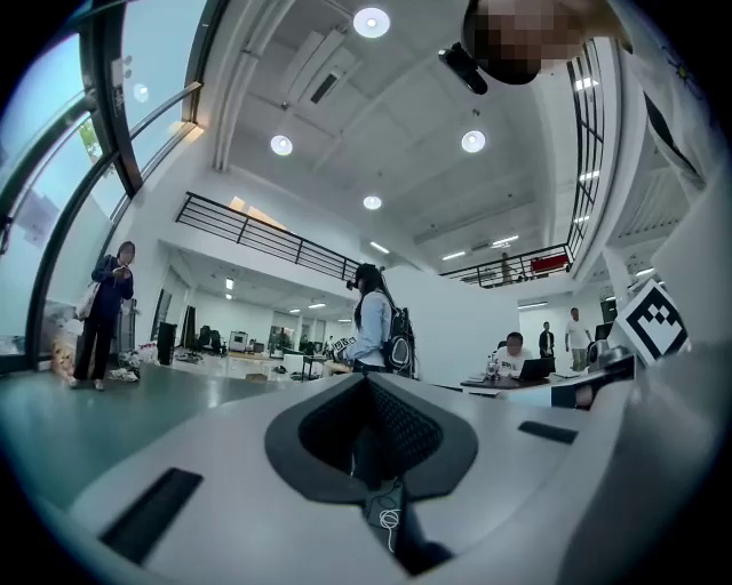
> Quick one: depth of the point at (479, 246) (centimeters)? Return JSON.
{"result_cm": 637.0}
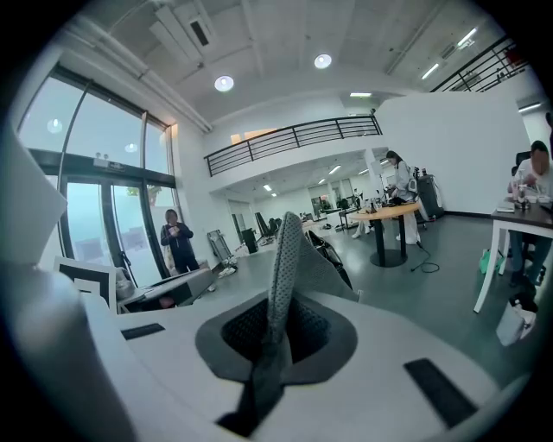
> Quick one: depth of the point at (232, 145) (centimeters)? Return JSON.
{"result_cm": 371.7}
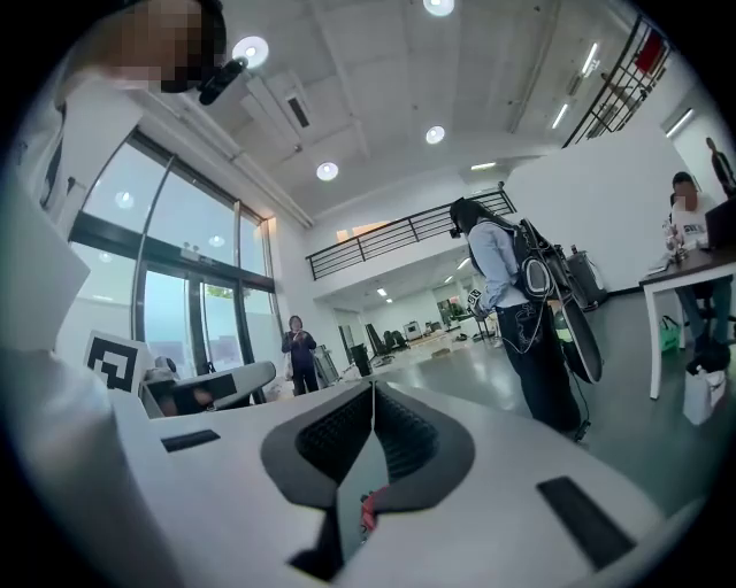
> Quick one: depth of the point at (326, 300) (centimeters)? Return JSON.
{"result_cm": 523.8}
